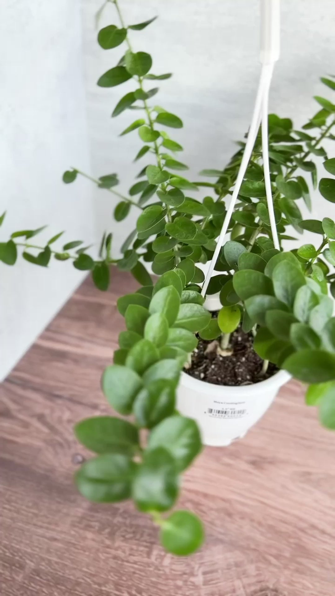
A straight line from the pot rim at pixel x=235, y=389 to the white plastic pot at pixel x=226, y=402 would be 2.1cm long.
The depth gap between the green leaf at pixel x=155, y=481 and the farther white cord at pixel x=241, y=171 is 19.3cm.
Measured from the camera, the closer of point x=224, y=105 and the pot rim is the pot rim.
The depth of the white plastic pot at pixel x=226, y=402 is 71.5cm.
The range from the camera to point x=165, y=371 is 47.1cm.
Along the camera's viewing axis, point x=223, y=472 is 83.6cm out.
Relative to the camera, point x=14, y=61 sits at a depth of 74.9cm.
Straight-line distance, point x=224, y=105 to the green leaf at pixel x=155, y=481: 58.9cm.
